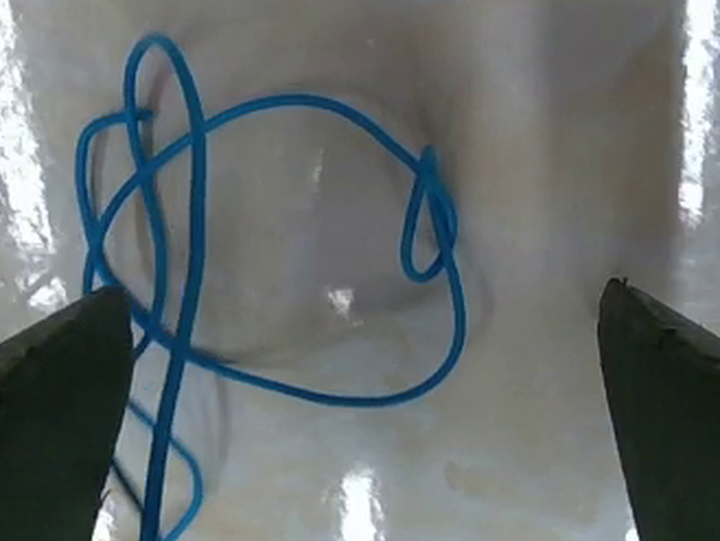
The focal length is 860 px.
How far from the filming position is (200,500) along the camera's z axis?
0.597 feet

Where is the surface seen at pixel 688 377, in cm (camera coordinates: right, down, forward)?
(4.2, 1.4, 10.9)

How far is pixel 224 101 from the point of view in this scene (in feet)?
0.48

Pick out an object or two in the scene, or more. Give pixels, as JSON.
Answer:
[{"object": "separate thin blue cable", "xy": [193, 231]}]

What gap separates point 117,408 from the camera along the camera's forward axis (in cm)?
14.3

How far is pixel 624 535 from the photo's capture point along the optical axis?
0.17 m

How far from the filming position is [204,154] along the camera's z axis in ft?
0.49

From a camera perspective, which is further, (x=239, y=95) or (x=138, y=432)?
(x=138, y=432)

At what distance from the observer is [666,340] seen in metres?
0.12

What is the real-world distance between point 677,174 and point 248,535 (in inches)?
4.43

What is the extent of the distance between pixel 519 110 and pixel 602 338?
0.04 m

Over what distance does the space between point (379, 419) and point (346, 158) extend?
52mm

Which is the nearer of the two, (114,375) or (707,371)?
(707,371)

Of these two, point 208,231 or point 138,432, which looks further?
point 138,432

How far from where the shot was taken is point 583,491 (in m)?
0.17

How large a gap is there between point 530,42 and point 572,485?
0.283 feet

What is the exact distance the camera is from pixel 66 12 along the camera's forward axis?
5.59 inches

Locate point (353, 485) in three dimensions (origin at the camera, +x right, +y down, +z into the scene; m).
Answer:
(-0.001, 0.042, 0.176)
